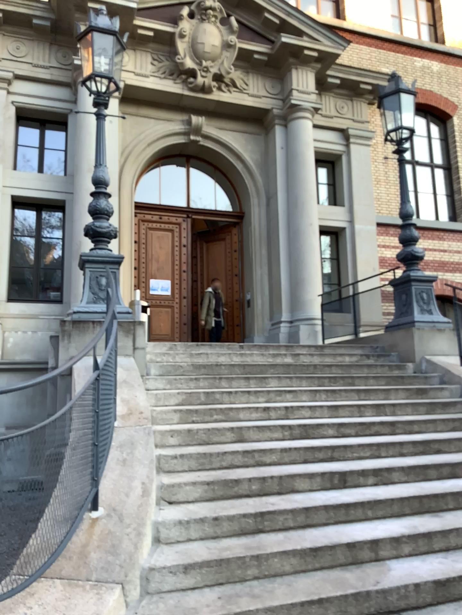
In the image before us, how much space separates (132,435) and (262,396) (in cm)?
157

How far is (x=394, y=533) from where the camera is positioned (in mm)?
3117

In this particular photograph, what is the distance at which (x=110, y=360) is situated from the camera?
3373 mm

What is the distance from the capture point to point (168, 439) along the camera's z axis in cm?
390

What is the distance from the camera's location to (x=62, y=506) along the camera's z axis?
2.46 m

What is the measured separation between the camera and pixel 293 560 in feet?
9.43

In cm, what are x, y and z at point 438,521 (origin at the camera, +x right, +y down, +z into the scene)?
(132, 140, 322)

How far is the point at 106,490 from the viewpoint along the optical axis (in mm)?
3018

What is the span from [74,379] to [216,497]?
1332mm

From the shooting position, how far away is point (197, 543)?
288cm

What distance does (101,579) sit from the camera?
7.75ft

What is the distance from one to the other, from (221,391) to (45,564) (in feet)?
8.84

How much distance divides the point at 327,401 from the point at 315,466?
122cm

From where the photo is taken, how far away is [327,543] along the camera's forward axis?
117 inches

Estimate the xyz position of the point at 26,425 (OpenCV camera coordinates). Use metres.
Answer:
(-0.92, 0.56, 2.31)

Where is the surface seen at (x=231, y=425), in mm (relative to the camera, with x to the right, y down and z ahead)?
(8, 1045, 4266)
